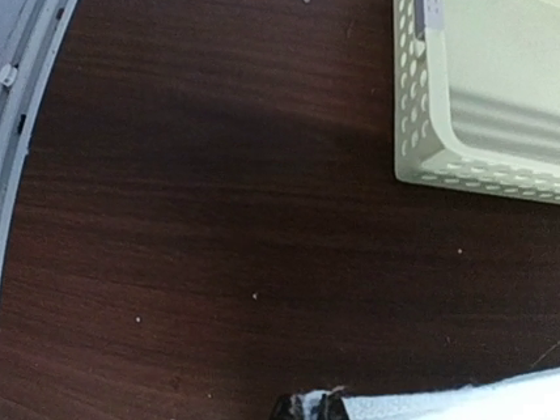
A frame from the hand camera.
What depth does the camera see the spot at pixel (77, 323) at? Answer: Close to 22.6 cm.
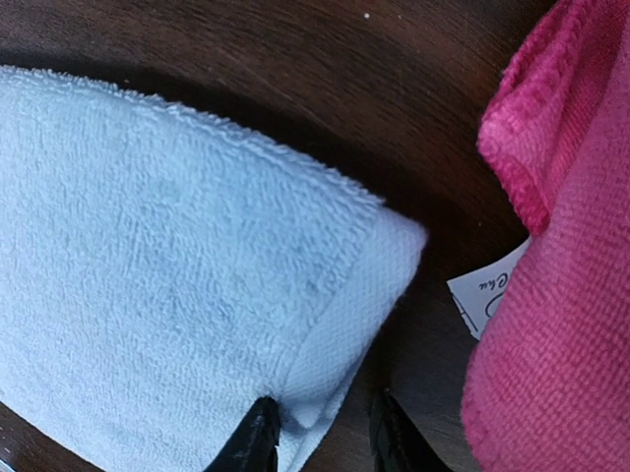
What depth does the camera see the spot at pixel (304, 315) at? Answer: Close to 7.8 cm.
